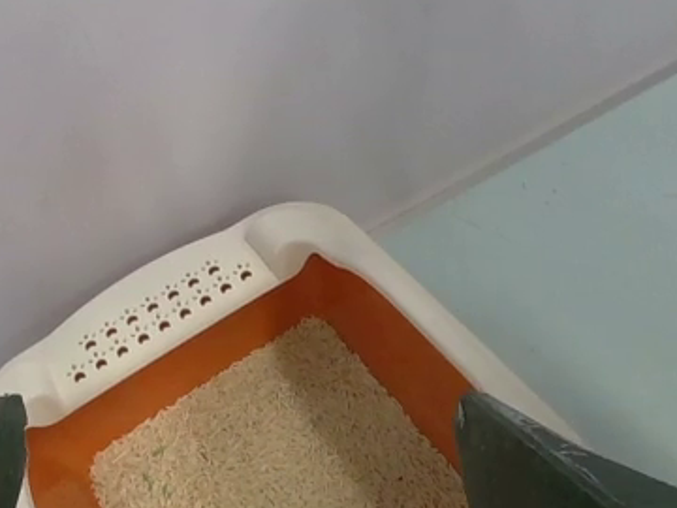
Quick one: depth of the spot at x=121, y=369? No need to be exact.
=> 47 centimeters
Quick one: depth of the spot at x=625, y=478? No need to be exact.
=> 11 centimeters
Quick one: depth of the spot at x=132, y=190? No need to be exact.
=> 48 centimeters
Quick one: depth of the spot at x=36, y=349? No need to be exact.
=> 48 centimeters
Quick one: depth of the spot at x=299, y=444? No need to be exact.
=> 52 centimeters
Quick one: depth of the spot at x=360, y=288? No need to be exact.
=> 48 centimeters
